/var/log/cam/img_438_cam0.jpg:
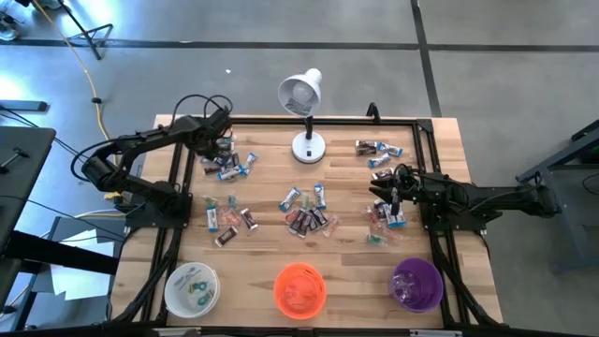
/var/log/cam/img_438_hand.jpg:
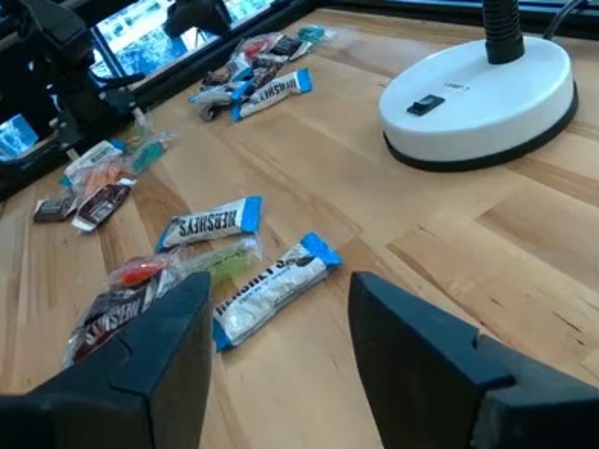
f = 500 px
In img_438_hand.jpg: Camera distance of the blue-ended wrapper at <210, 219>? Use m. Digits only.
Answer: 0.383
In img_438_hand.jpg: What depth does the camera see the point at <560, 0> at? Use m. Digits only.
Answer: 0.419
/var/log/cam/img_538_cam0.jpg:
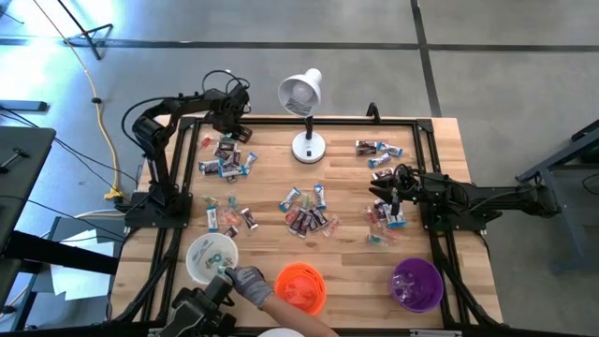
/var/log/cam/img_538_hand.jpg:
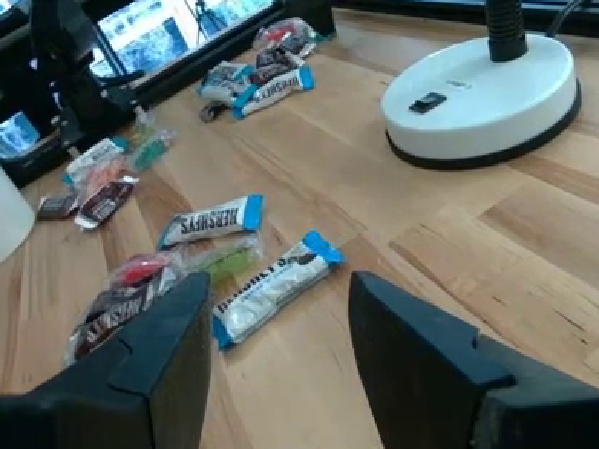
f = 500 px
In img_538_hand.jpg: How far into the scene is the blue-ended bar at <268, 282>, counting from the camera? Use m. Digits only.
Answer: 0.300
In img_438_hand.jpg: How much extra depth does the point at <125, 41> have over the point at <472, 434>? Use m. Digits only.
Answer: 3.196
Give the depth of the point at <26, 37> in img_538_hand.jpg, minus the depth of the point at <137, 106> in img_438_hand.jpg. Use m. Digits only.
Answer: 0.276
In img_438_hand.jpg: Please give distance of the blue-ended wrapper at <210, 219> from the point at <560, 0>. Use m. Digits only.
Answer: 0.331
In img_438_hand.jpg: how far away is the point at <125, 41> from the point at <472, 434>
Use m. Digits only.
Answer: 3.657
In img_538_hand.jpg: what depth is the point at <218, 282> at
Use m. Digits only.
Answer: 0.337
